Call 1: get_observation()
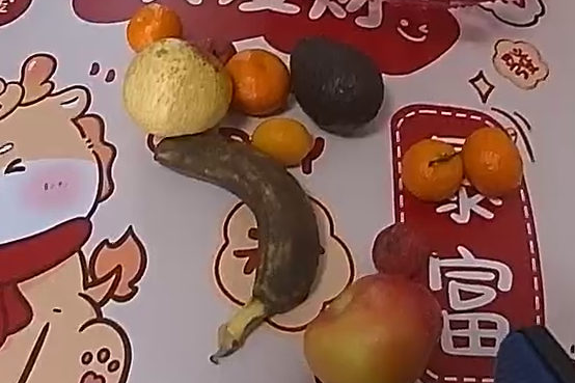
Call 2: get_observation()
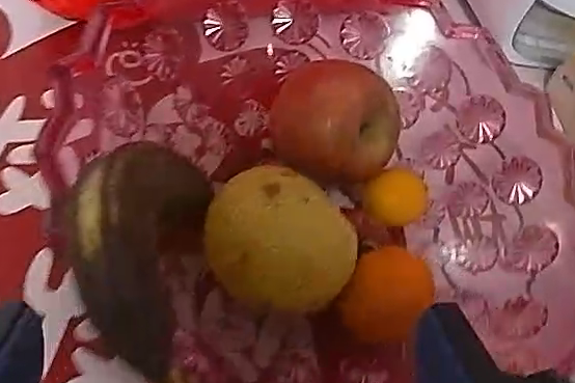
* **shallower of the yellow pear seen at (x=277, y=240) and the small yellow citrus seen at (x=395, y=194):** yellow pear
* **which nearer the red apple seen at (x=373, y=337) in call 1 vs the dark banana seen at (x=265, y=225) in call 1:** red apple
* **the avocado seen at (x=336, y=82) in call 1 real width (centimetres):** 6.5
